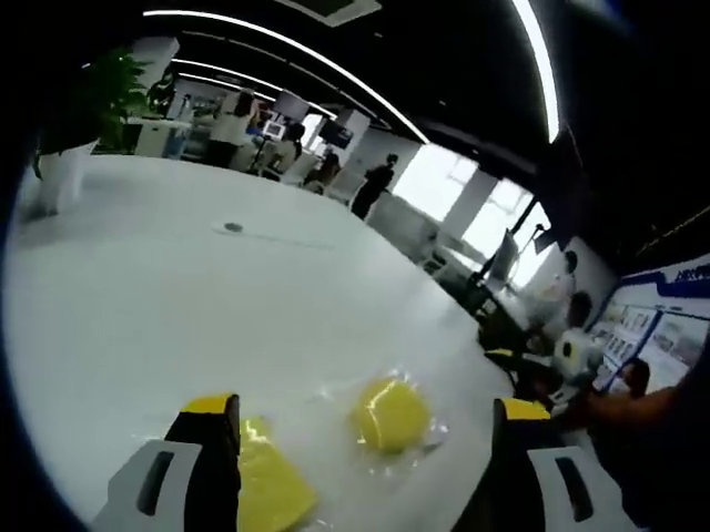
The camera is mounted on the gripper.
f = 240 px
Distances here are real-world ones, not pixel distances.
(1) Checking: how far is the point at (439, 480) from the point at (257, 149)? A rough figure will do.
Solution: About 3.6 m, straight-line.
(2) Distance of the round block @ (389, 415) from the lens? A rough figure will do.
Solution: That's 0.2 m.
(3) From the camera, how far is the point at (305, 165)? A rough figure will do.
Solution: Its depth is about 2.4 m.
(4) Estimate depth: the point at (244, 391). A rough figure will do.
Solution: About 0.2 m from the camera.
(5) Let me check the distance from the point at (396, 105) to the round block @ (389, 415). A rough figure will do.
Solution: Roughly 5.1 m.
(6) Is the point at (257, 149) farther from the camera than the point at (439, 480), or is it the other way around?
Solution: The more distant is the point at (257, 149).
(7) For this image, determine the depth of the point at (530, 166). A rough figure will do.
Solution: The point at (530, 166) sits about 2.8 m away.
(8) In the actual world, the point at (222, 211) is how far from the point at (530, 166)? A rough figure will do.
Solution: I'd say 4.4 m.
